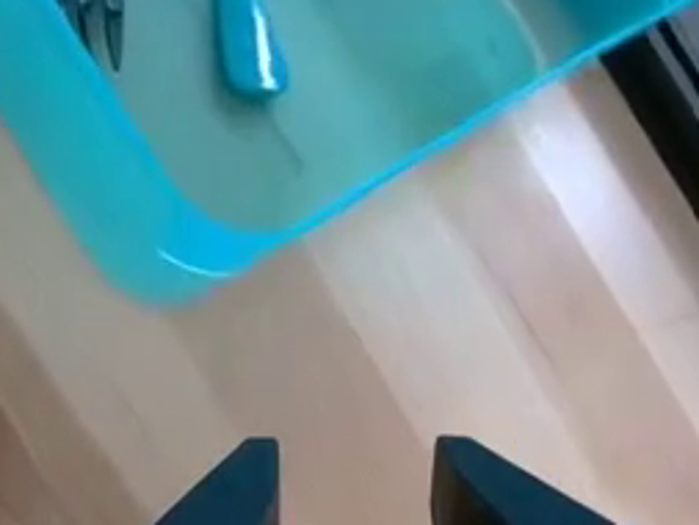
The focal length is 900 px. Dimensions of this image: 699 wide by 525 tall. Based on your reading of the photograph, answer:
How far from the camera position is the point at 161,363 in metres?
0.210

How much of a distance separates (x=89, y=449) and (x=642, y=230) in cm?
19.0

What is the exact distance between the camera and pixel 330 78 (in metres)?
0.261

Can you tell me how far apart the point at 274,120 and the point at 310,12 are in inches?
1.53

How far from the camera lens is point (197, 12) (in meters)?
0.248

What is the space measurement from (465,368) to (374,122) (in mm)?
75

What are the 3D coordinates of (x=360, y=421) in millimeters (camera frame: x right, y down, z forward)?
(3, 41, 228)

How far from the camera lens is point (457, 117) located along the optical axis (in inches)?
10.92

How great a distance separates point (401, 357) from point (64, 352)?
0.289 ft

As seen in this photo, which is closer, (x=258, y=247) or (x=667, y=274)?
(x=258, y=247)

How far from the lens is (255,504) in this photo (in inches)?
3.26

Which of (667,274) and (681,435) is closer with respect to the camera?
(681,435)

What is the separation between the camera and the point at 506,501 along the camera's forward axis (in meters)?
0.087

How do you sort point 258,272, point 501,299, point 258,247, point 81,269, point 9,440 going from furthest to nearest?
point 501,299 → point 258,272 → point 81,269 → point 9,440 → point 258,247

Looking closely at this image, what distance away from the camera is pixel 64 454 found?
0.630ft

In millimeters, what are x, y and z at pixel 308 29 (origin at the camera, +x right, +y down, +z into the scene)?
(-12, -66, 263)

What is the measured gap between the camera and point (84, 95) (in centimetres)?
16.1

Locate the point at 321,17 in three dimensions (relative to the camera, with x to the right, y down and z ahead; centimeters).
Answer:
(-0.9, -7.0, 26.7)

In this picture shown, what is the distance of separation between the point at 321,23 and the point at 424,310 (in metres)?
0.089

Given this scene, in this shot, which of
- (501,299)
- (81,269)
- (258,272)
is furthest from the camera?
(501,299)

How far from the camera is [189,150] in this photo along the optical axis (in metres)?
0.233

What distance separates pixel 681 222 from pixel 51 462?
0.218 m
